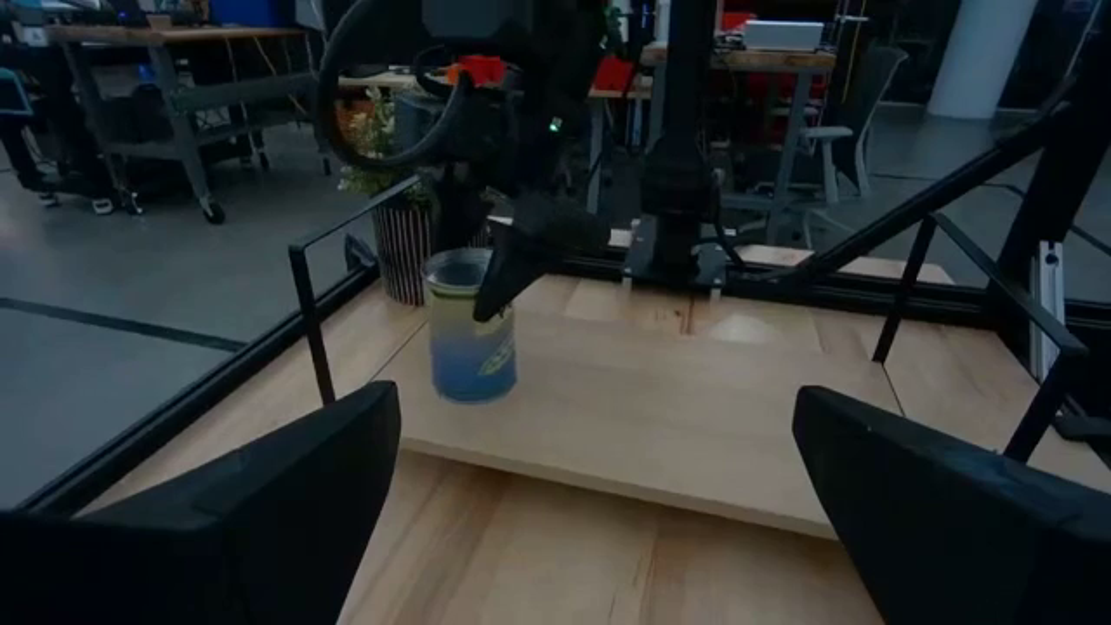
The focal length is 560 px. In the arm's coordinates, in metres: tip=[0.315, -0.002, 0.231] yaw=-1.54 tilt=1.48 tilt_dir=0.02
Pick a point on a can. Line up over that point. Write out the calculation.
Can: at (473, 348)
Where the gripper would land: below the image
Error right in the image ≈ -0.065 m
Error up in the image ≈ 0.258 m
Image right, in the arm's axes = (cos(yaw), sin(yaw)) = (cos(-1.54), sin(-1.54)) = (0.031, -1.000)
Image up, in the arm's axes = (-sin(yaw), cos(yaw)) = (1.000, 0.031)
Move = error right * image right + error up * image up = -0.065 * (0.031, -1.000) + 0.258 * (1.000, 0.031) = (0.256, 0.073) m
New position = tip + move = (0.315, -0.002) + (0.256, 0.073) = (0.571, 0.071) m
Distance to move = sqrt(0.256^2 + 0.073^2) = 0.266 m
Lined up before the move (within 0.02 m)? 0.266 >= 0.02, so no
